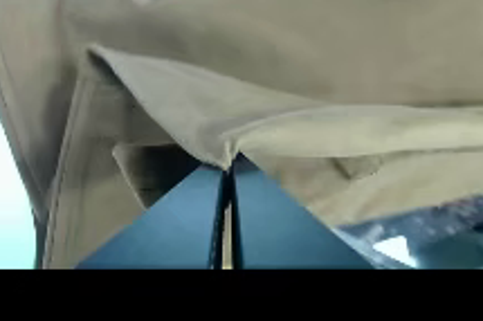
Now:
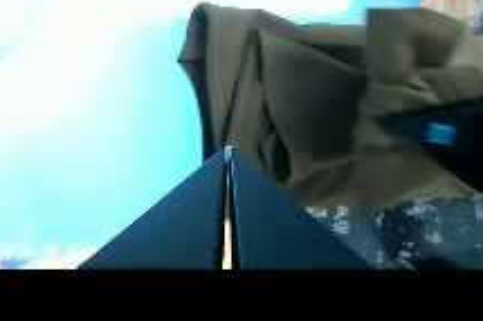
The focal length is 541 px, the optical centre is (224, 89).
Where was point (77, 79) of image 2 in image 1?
out of view
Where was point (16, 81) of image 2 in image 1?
out of view
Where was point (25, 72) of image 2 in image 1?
out of view
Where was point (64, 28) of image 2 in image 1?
out of view
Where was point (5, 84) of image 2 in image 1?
out of view
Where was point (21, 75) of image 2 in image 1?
out of view
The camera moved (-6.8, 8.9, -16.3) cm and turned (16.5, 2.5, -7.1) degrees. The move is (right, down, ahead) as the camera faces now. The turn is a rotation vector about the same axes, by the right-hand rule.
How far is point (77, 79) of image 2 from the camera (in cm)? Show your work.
In image 1: out of view, so can't triangulate
Estimated depth ≈ 43.6 cm
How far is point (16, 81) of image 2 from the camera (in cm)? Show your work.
In image 1: out of view, so can't triangulate
Estimated depth ≈ 42.5 cm
